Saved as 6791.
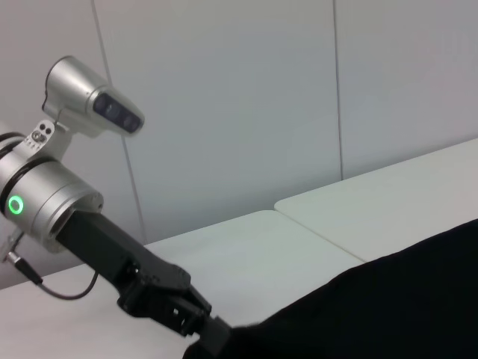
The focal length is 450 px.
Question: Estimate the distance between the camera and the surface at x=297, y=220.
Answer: 72.4 cm

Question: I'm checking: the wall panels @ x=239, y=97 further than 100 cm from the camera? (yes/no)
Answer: no

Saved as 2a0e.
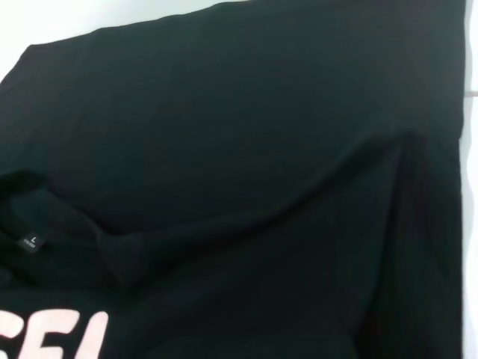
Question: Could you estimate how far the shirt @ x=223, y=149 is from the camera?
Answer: 35.4 cm

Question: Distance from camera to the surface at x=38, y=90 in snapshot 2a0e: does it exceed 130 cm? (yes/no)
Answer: no

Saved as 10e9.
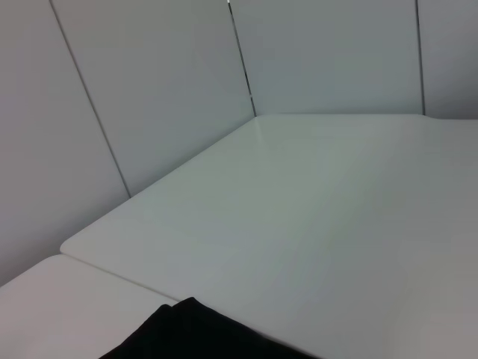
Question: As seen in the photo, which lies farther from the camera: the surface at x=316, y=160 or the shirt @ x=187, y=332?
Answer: the surface at x=316, y=160

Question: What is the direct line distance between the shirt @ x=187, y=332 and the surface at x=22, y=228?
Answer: 42.2 cm

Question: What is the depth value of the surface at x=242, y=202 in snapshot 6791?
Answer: 83.1 cm

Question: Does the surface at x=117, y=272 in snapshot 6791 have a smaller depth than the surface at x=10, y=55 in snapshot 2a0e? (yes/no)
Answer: yes

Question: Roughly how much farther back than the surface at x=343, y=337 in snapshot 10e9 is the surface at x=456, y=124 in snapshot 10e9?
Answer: 36.2 cm

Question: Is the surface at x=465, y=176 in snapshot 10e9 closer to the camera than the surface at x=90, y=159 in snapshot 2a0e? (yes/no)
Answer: no

